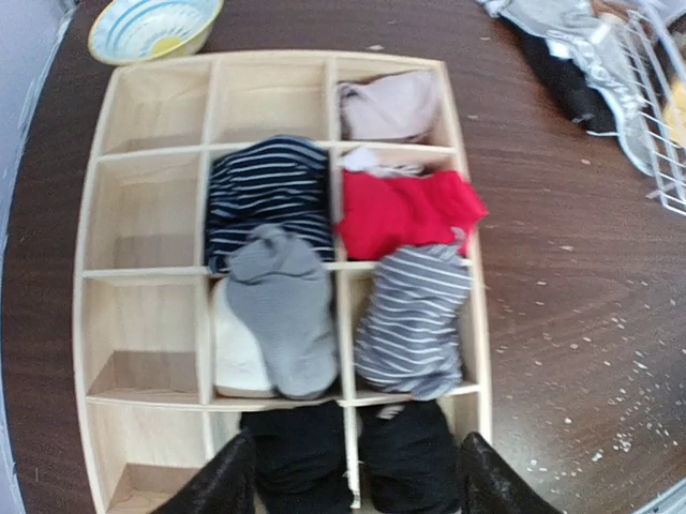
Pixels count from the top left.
### Which vertical line of a 3x3 composition grid lies closer to the small blue-and-yellow bowl at 155,27: left or right?
Left

### If a crop mistakenly cut the part of the wooden organizer at 97,182 out of the photo, which half was kept, right or left?
Right

### Suppose the planner mirrors the frame horizontally. Which side, left or right, holds the wooden organizer at 97,182?
Right

